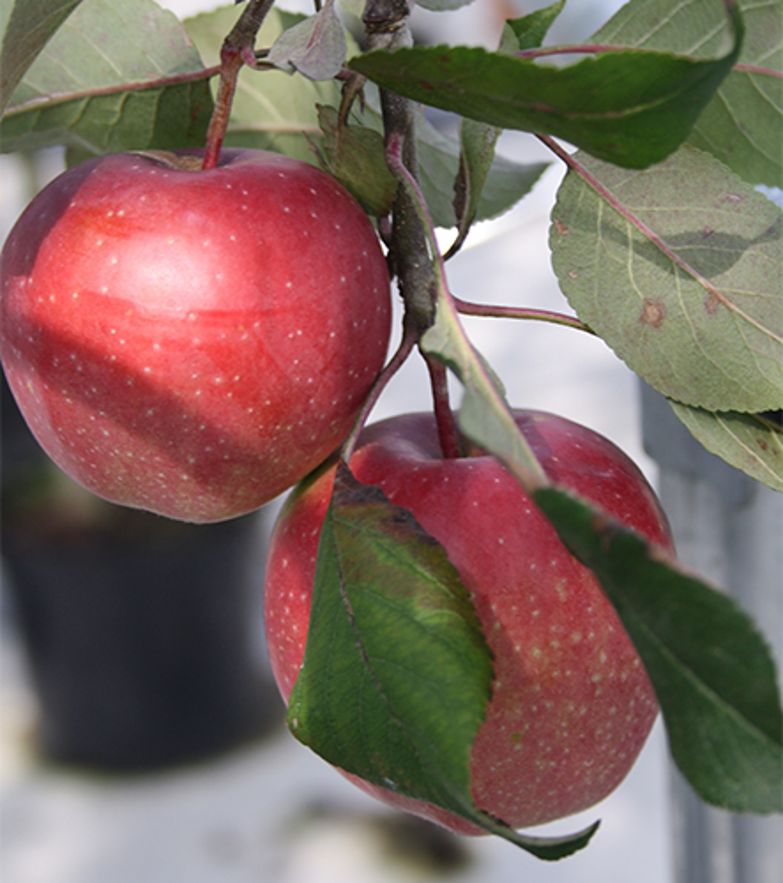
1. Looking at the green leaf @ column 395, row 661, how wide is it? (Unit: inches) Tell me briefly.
1.4 inches
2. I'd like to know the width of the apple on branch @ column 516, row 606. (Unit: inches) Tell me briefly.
Maybe 3.2 inches.
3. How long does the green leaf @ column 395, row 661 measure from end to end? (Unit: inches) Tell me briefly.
Approximately 3.0 inches.
